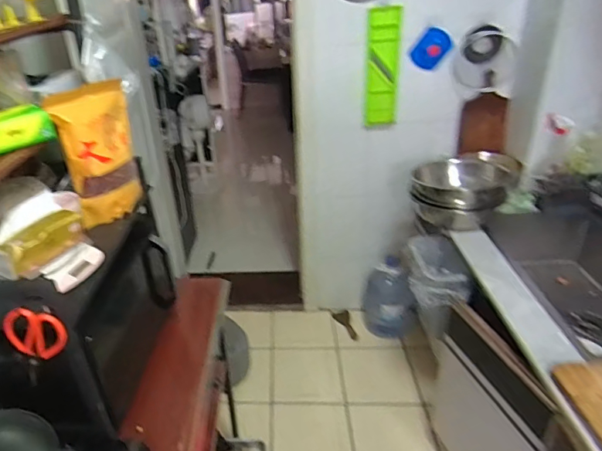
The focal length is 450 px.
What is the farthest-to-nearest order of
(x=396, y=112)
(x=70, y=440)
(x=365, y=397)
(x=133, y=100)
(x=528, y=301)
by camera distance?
(x=365, y=397) > (x=396, y=112) > (x=133, y=100) > (x=528, y=301) > (x=70, y=440)

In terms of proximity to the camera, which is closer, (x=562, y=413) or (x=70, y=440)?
(x=70, y=440)

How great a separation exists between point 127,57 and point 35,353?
49.57 inches

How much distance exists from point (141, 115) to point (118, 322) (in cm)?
96.3

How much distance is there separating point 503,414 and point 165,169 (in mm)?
1642

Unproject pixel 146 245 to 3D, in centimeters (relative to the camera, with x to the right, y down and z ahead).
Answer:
(-36.9, 4.9, 101.8)

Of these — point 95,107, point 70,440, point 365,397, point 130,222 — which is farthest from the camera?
point 365,397

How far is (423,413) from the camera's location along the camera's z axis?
180.0cm

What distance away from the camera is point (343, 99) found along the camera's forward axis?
68.81 inches

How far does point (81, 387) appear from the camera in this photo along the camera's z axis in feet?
2.481

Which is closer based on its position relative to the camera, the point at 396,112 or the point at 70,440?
the point at 70,440

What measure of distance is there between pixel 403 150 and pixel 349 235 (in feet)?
1.447

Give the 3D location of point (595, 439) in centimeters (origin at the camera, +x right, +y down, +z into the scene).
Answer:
(50.9, 37.6, 90.7)

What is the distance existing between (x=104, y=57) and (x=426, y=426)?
164.7 centimetres

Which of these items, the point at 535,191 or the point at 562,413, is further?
the point at 535,191

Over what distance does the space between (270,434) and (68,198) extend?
1.243 metres

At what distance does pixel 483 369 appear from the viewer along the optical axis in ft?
4.264

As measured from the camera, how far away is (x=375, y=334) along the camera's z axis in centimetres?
214.5

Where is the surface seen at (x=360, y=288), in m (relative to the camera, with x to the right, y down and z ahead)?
(0.259, 0.288, 2.156)

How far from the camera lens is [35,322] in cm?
64.1

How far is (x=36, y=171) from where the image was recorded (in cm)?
102.9

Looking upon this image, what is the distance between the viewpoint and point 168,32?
2249 mm

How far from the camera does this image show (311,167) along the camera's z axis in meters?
1.919
